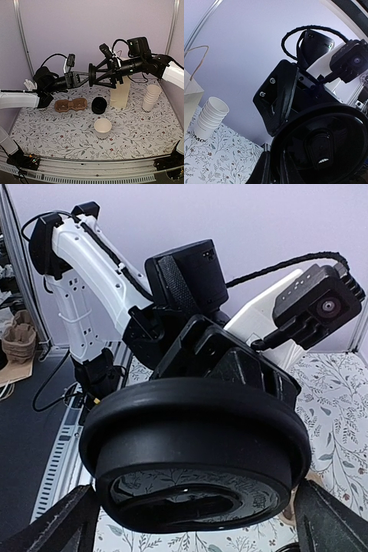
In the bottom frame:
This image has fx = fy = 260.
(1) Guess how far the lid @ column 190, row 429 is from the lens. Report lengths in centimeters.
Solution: 7.1 cm
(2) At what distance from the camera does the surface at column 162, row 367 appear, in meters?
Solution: 0.171 m
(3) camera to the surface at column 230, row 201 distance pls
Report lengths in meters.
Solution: 0.507 m
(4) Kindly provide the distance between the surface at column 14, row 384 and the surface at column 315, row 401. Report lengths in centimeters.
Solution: 83.9 cm
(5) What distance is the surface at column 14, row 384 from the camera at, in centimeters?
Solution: 67.2 cm
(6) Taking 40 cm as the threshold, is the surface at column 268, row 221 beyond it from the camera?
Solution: Yes
